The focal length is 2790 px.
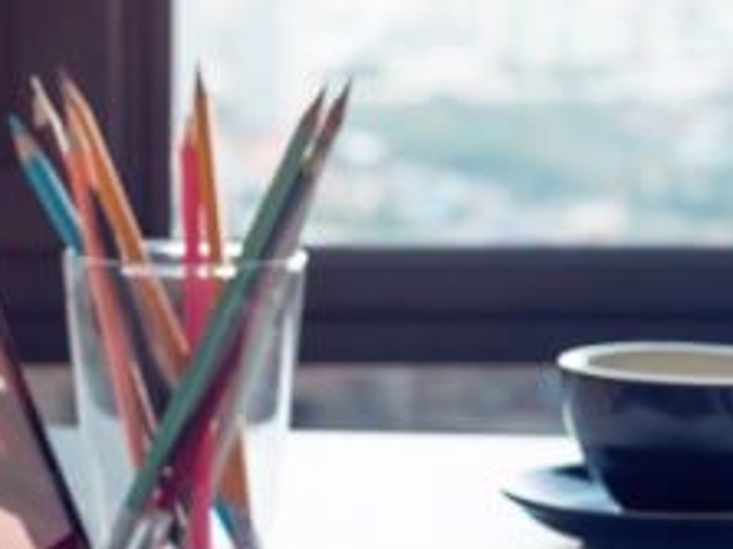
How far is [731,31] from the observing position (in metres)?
2.06

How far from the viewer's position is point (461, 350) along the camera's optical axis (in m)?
2.04

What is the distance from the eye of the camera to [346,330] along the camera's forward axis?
2.04 meters

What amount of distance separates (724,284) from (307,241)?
305mm

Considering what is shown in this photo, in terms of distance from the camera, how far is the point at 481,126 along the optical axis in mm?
2065

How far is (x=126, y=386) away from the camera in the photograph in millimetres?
1167

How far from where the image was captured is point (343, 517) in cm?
128

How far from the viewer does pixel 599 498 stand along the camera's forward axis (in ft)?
4.13

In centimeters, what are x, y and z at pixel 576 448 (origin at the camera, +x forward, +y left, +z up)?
(131, -10, -8)

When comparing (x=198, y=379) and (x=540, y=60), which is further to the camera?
(x=540, y=60)

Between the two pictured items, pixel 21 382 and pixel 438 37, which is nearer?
pixel 21 382

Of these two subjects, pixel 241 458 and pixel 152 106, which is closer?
pixel 241 458

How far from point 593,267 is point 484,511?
2.45 feet

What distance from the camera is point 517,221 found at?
2.06m

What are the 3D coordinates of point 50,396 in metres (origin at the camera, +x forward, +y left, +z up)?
(2.06, 0.23, -0.09)

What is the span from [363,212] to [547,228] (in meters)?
0.14

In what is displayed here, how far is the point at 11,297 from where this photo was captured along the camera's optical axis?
1994 mm

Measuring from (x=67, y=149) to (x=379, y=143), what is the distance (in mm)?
909

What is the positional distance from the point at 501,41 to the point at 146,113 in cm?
27

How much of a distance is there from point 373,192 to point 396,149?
36 mm

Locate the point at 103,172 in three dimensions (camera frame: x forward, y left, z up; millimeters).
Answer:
(1180, 109, 42)
